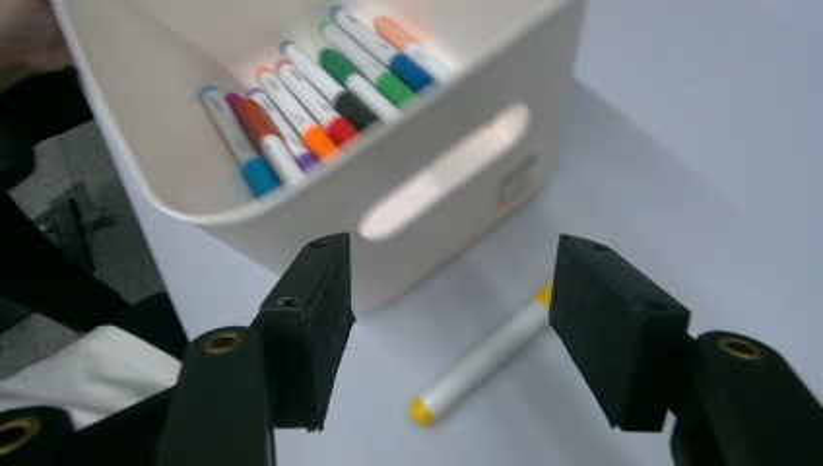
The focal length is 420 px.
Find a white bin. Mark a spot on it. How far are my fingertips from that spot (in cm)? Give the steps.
Where the fingertips would meet: at (444, 257), depth ~ 11.2 cm
White bin: at (455, 195), depth ~ 18.6 cm
Ahead = object depth - fingertip depth = 18.6 - 11.2 = 7.4 cm
Right of the fingertips ~ 1.0 cm
Down from the fingertips ~ -2.3 cm
Straight-line distance = sqrt(ahead**2 + right**2 + down**2) = sqrt(7.4**2 + 1.0**2 + (-2.3)**2) = 7.8 cm
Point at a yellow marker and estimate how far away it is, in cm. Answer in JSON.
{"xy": [526, 325], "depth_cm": 22.2}
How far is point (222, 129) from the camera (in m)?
0.300
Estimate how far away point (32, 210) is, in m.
1.330
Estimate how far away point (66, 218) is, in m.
1.256
